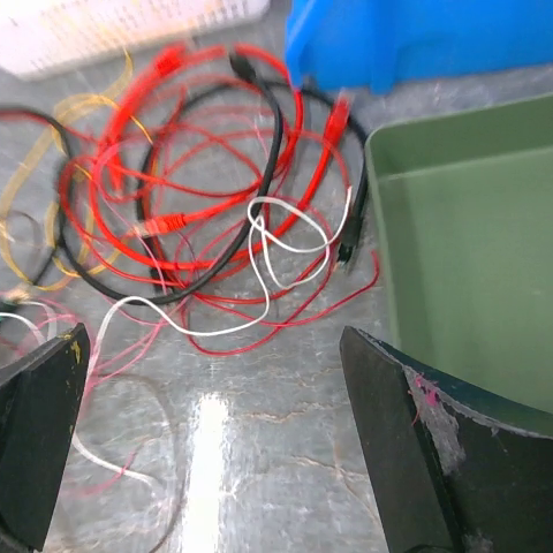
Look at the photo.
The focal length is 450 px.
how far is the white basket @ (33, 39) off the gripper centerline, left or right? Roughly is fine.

164 mm left

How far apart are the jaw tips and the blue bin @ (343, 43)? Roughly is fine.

254 mm

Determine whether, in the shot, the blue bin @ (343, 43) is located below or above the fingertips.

above

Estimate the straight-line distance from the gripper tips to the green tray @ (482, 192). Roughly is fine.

245 mm

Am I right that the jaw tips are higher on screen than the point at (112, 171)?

no

